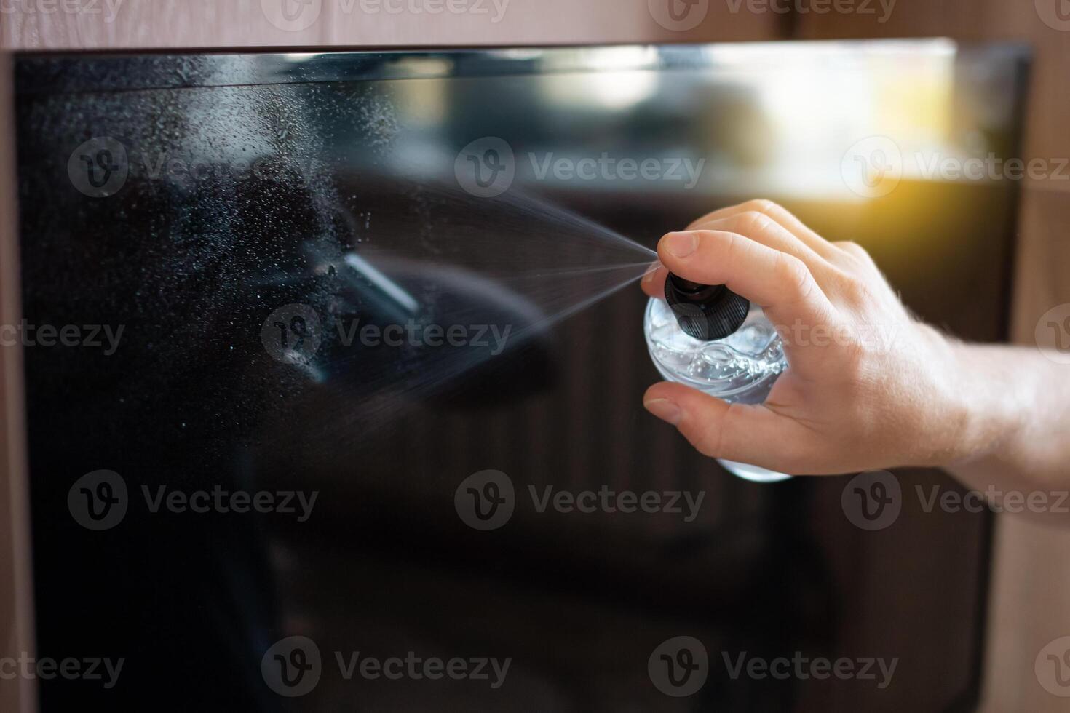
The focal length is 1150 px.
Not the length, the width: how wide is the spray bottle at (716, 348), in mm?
Probably around 53 mm.
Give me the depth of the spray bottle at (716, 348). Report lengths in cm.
About 52.5 cm from the camera.
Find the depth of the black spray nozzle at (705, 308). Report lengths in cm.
Close to 47.5 cm.
